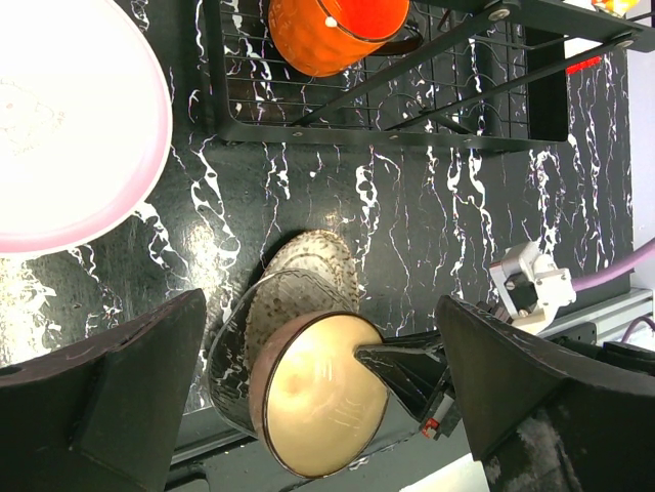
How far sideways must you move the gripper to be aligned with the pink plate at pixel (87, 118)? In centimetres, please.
17.6 cm to the left
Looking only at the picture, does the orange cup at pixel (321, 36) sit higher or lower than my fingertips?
higher
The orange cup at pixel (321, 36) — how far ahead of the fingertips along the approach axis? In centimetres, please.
around 22.1 cm
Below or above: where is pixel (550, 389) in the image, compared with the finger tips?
below
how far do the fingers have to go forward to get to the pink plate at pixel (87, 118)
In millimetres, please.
around 178 mm
